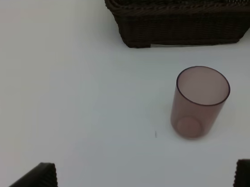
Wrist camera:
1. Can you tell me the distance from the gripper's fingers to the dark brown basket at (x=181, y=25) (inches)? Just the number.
16.1
